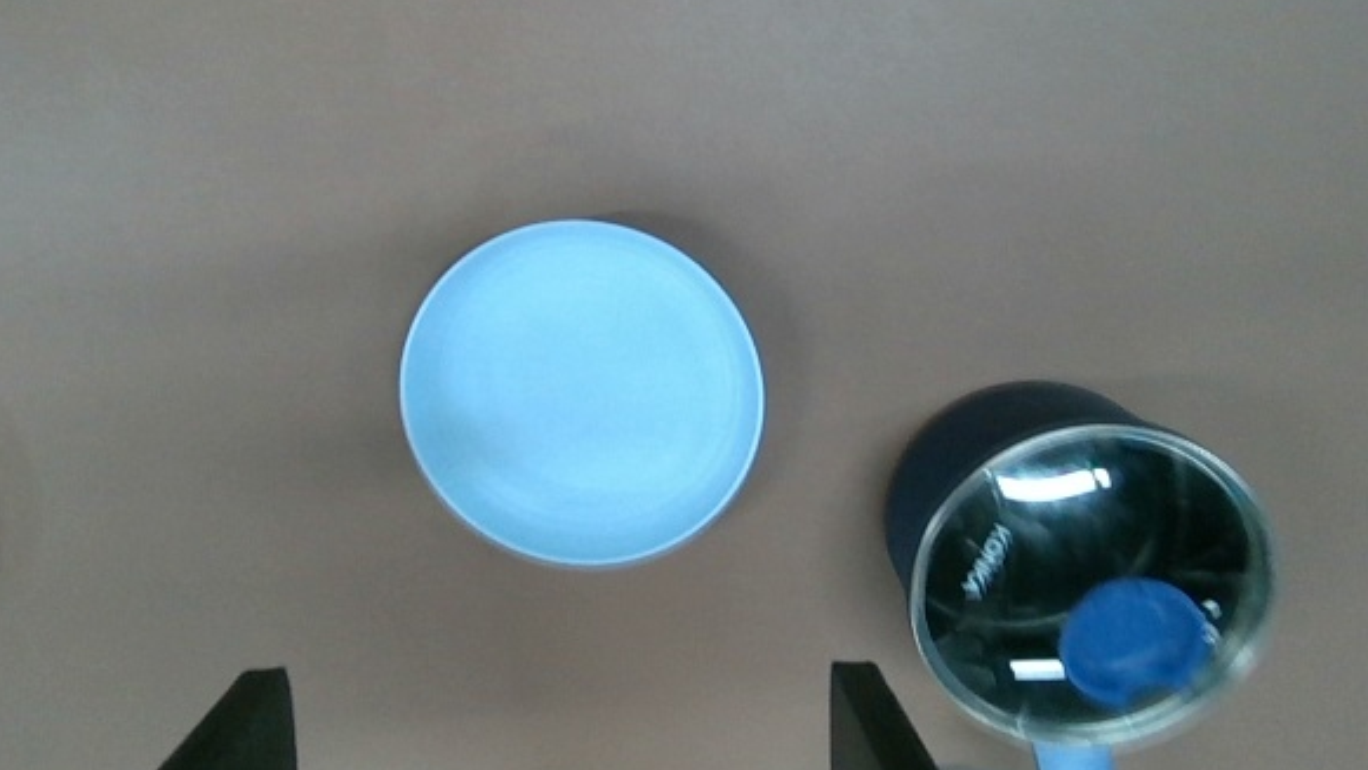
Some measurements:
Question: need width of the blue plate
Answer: about 19.8 centimetres

